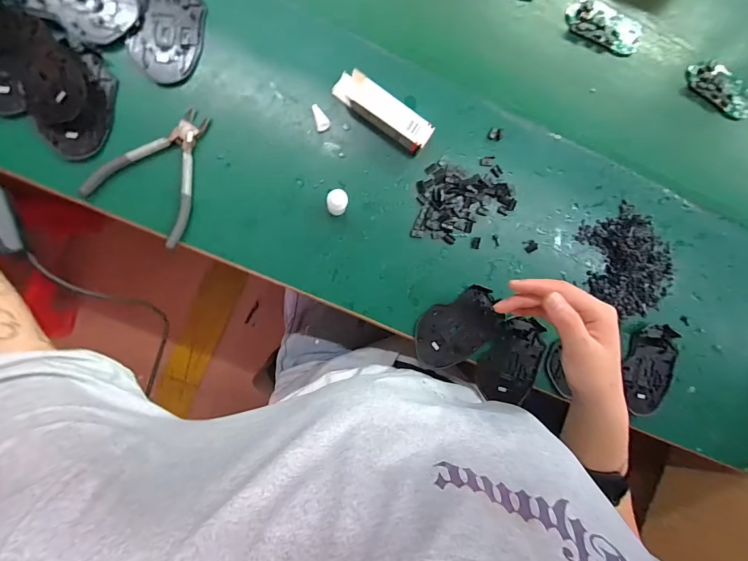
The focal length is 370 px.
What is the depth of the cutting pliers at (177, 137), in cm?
40.9
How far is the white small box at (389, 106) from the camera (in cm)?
42.3
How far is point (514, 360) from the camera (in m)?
0.46
